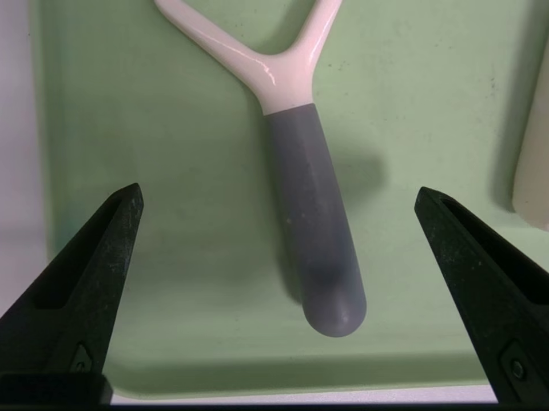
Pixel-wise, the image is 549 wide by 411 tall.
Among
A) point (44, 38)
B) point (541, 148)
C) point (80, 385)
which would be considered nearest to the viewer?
point (80, 385)

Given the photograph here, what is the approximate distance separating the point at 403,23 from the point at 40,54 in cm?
12.5

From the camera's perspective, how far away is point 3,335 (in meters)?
0.06

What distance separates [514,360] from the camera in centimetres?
8.1

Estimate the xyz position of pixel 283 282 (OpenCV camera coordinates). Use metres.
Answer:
(0.003, 0.031, 0.149)

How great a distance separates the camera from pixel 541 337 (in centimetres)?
7.3

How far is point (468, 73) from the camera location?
0.470 ft

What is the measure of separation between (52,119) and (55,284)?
0.230 feet

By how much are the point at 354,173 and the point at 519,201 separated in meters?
0.07

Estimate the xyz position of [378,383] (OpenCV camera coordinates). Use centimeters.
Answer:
(4.5, 7.8, 16.4)

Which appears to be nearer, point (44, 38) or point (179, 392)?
point (44, 38)

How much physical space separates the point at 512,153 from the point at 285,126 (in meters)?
0.10

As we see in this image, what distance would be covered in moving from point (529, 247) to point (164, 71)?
168mm

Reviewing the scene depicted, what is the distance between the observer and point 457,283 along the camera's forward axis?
10.3cm

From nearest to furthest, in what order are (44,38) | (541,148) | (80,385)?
(80,385)
(44,38)
(541,148)

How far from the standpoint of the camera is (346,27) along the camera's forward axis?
0.13m

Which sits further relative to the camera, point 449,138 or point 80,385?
point 449,138

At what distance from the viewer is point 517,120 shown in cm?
15.2

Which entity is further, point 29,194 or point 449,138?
point 449,138

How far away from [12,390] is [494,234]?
0.11m

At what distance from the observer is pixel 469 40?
0.461 feet

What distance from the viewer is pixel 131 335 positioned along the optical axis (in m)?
0.14

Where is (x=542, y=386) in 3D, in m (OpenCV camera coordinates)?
(0.051, 0.035, 0.073)
